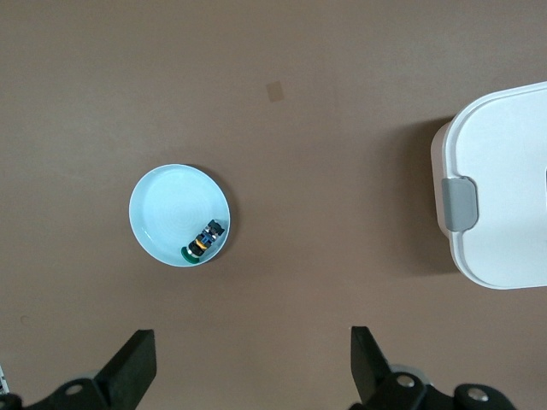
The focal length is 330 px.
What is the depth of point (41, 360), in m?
0.699
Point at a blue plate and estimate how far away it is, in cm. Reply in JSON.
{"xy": [175, 200], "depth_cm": 59.0}
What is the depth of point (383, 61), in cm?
50.8
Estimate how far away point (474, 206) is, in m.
0.385
